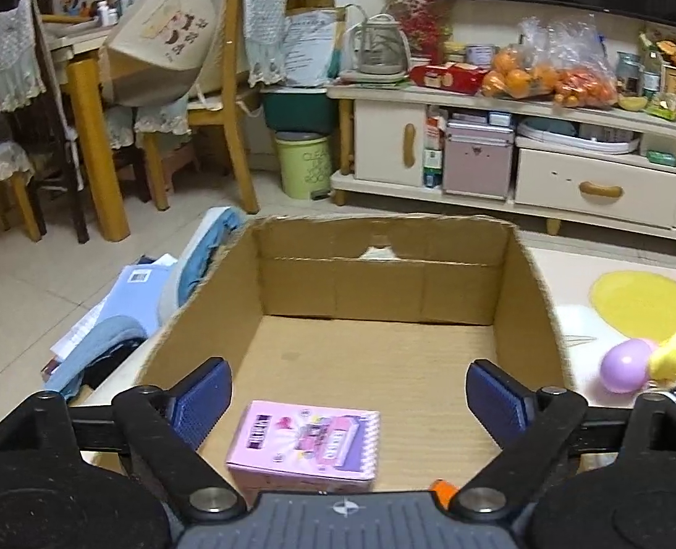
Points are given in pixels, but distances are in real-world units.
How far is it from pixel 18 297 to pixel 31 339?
0.29 metres

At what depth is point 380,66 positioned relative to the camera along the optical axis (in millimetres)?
1408

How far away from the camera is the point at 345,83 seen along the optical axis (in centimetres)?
140.0

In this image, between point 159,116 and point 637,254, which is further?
point 159,116

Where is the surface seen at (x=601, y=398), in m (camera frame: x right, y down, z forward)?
(0.200, 0.096, 0.314)

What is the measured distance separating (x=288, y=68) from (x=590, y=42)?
1.04 metres

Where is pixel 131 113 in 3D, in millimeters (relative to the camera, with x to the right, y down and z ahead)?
(-780, -602, 1597)

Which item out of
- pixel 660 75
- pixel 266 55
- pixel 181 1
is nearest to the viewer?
pixel 660 75

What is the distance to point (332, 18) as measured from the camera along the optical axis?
1.49 m

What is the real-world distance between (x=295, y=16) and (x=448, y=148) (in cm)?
81.6

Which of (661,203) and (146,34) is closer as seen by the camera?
(661,203)

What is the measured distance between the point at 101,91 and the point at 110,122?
5.11 inches

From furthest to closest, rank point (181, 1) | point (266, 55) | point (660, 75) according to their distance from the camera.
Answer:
point (266, 55)
point (181, 1)
point (660, 75)

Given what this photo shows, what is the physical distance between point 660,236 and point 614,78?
18.95 inches

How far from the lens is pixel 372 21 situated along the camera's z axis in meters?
1.37

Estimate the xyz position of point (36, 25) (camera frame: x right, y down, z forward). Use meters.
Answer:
(-0.999, -0.806, 1.159)

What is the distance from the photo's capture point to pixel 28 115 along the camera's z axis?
1469mm

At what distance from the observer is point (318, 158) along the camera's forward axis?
1594 millimetres

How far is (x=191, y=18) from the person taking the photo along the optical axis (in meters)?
1.31

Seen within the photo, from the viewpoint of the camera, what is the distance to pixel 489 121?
1207 millimetres

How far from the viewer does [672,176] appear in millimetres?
983

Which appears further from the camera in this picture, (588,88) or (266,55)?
(266,55)

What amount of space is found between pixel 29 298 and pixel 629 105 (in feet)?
6.17
